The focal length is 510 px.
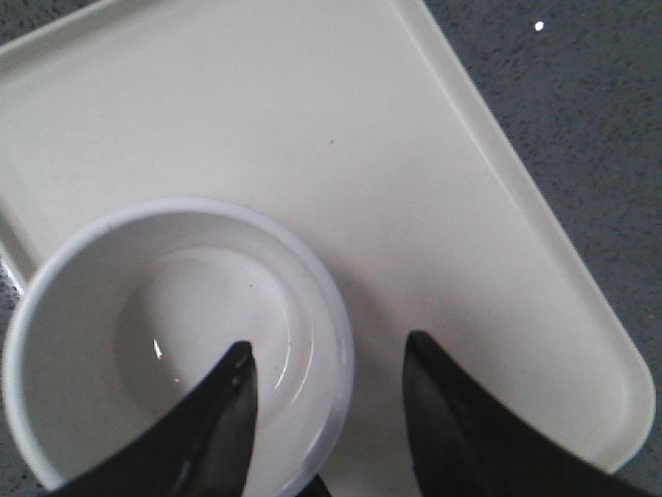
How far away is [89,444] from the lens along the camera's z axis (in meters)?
0.157

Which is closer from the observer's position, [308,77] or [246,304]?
[246,304]

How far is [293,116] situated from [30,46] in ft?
0.378

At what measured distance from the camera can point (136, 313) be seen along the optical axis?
21.5 cm

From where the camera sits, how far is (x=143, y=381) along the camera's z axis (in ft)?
0.693

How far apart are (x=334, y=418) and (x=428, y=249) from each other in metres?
0.121

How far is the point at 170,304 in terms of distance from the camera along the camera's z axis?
0.219 meters

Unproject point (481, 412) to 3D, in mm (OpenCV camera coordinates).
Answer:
(24, 27, 80)

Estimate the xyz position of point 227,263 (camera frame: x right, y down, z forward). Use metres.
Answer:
(-0.044, 0.012, 0.224)

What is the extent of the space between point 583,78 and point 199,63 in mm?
205

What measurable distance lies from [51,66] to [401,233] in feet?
0.577

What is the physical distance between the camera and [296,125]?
0.246 meters

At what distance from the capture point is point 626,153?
28.1 centimetres

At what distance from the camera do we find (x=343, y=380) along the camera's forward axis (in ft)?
0.499

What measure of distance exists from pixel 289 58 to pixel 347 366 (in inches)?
6.30

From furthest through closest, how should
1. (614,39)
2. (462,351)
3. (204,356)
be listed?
(614,39), (462,351), (204,356)

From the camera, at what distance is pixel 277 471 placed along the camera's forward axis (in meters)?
0.153

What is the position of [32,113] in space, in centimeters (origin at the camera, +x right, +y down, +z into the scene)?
(-12.9, -5.4, 22.5)

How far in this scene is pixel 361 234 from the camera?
0.246 meters

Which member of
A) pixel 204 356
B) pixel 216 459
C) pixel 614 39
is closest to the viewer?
pixel 216 459

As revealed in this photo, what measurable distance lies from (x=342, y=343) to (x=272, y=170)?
0.113 meters

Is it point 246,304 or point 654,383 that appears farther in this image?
point 654,383

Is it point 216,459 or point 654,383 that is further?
point 654,383
